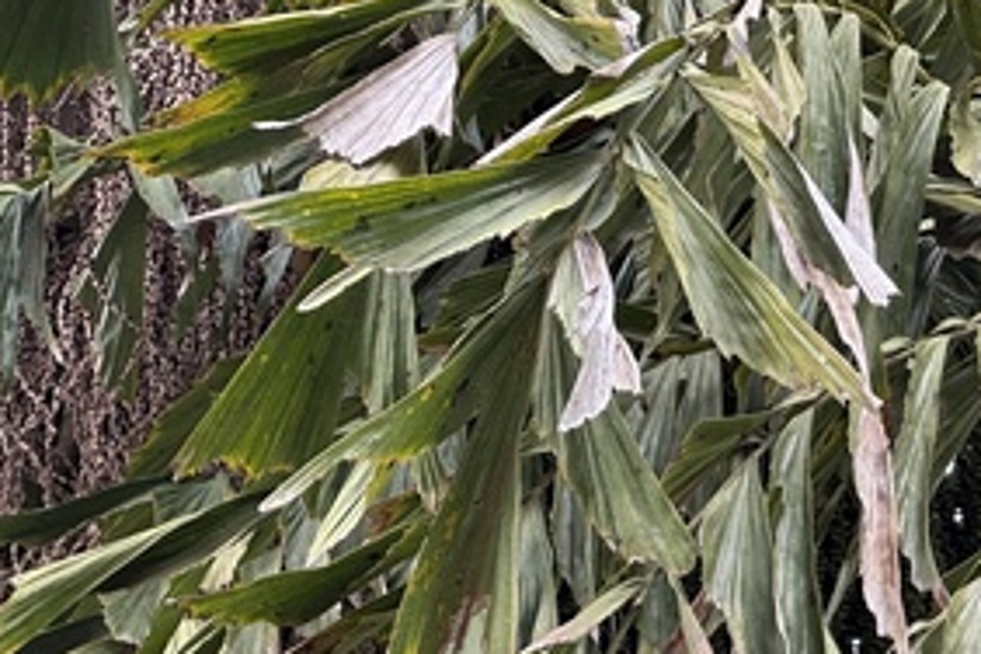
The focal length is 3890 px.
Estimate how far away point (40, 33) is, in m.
3.367
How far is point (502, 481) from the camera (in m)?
2.672
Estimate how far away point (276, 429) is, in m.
2.951
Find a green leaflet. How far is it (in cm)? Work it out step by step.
Position in the image: (426, 210)
Edge pixels: (220, 213), (596, 182)
Size in the image = sqrt((596 - 220)^2 + (213 - 182)^2) = 377 px
Physical size: about 25.1 cm
Depth = focal length * physical size / size in the image = 3890 * 25.1 / 377 = 259.0 cm
